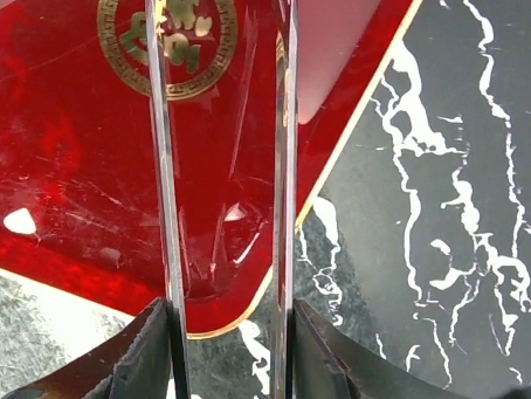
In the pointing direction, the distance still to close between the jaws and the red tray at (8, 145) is 0.08 metres.
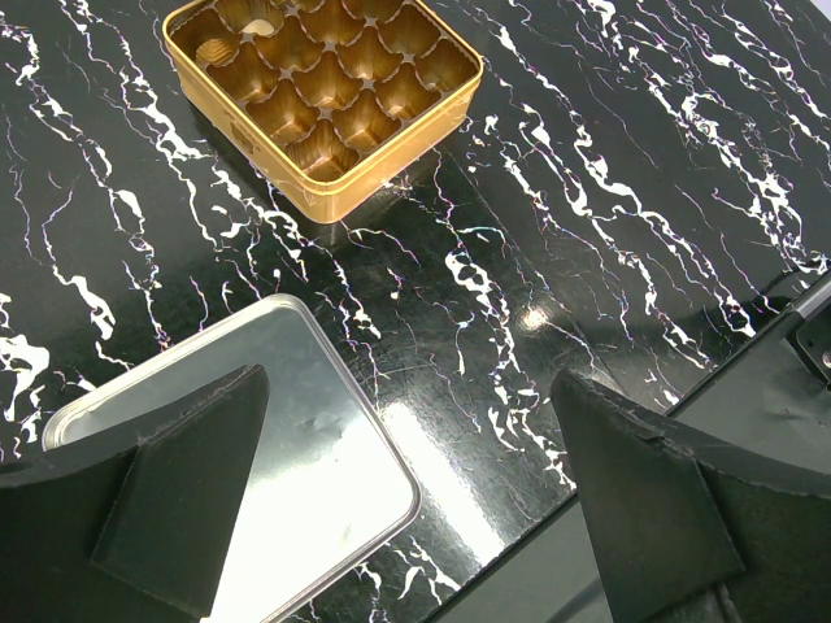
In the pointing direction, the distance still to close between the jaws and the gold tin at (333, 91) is 0.31 metres.
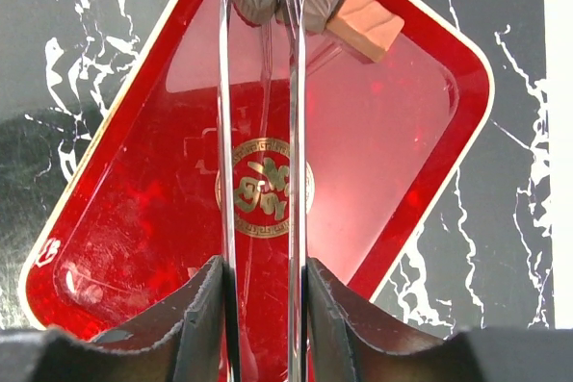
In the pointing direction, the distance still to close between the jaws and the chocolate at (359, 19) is 0.11 metres.
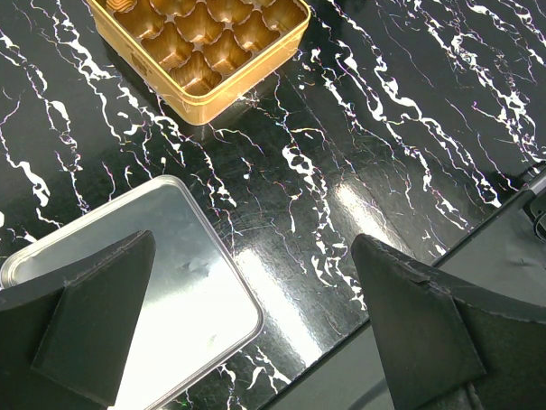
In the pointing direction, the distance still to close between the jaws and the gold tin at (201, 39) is 0.31 metres.
